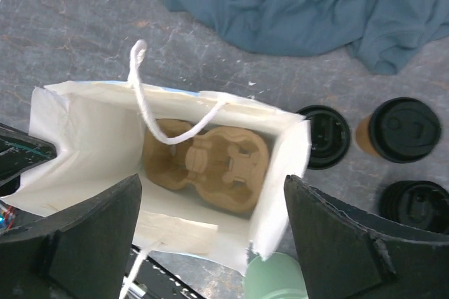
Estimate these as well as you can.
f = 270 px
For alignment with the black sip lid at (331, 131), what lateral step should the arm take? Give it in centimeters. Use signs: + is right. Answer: +15.5
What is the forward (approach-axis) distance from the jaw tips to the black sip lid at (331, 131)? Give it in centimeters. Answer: 16.2
